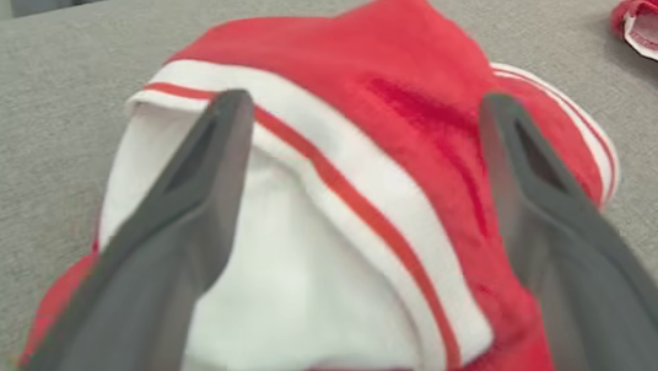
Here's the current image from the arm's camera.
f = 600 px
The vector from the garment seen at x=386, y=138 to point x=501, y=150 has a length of 4 centimetres.
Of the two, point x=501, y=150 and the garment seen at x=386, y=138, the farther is the garment seen at x=386, y=138.
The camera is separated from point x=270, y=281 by 12 centimetres.
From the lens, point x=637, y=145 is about 31 centimetres away.
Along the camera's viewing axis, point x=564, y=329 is 7 centimetres out.
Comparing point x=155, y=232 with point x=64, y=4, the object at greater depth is point x=64, y=4.
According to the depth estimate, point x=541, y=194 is 8 centimetres from the camera.
